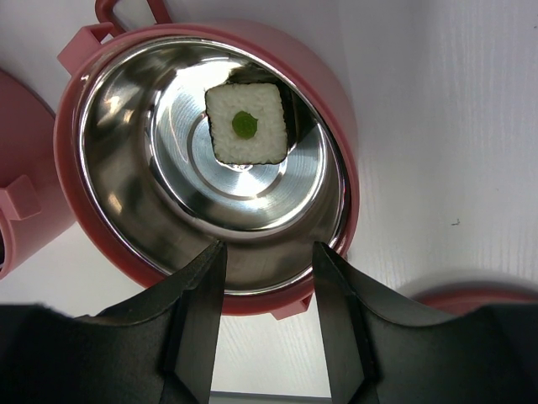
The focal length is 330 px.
Q1. Measure the straight-line distance from the white rice square seen at x=256, y=98 to the red handle seen at x=105, y=14.
[A] 1.04 m
[B] 0.10 m
[C] 0.48 m
[D] 0.22 m
A1. B

Q2. Find the distance between the red handle seen at x=105, y=14 and the camera.
[A] 0.36 m
[B] 0.18 m
A2. B

Q3. Is the white rice square's width bigger than 0.017 m?
[A] Yes
[B] No
A3. A

Q4. How far into the scene is the white rice square, counting from the camera?
[A] 0.53 m
[B] 0.09 m
[C] 0.16 m
[D] 0.29 m
A4. C

